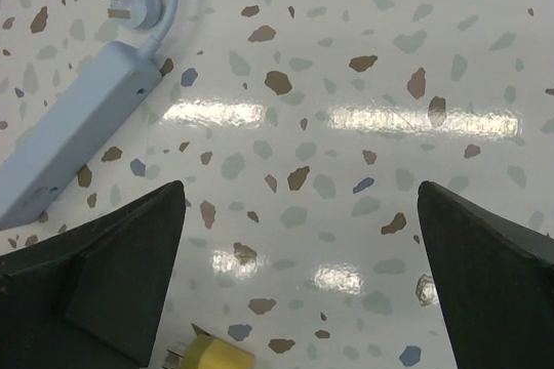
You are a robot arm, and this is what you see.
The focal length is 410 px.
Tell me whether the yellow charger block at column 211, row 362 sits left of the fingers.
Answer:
yep
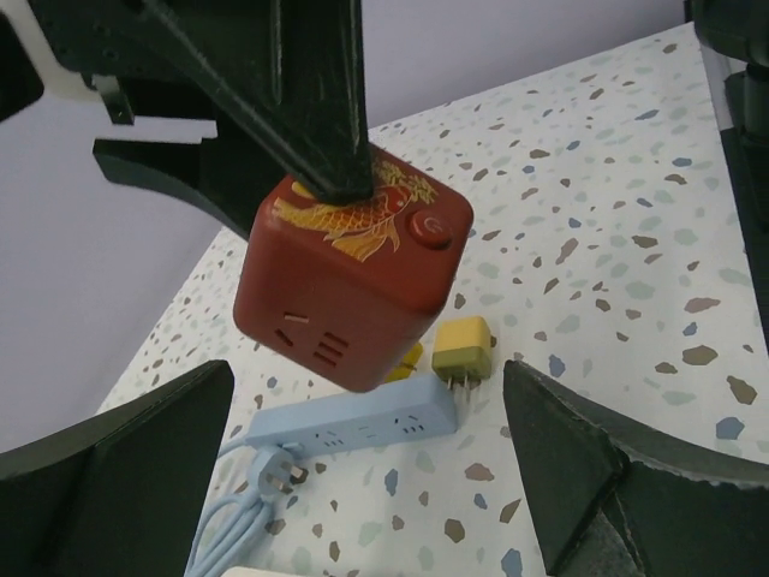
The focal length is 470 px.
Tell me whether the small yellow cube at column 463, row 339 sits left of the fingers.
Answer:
nope
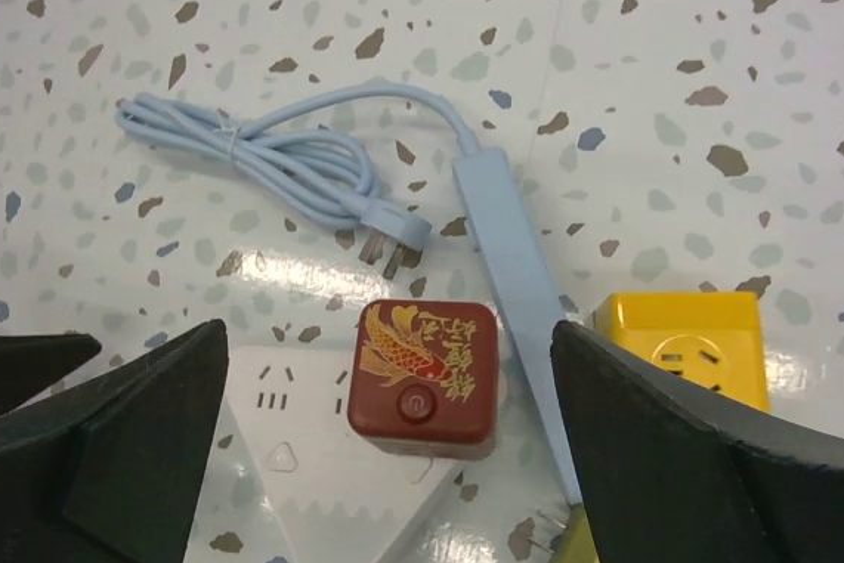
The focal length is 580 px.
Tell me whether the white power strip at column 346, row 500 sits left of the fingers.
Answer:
yep
